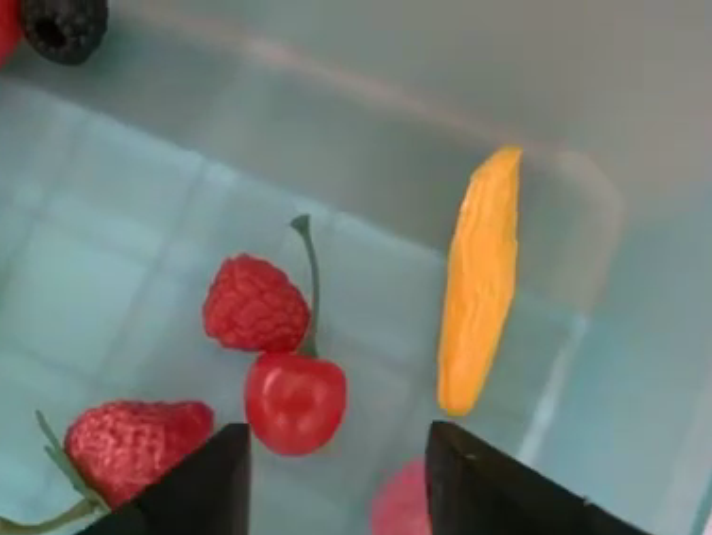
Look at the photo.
> If someone who confuses left with right were asked to point at the object on the right here, which would they point at, the tupperware at (x=660, y=379) or the cherry at (x=295, y=401)?
the cherry
> If the gripper's shell got scuffed by the tupperware at (x=660, y=379), which side, right or left in the camera's view, would the scuff most likely be on?
right
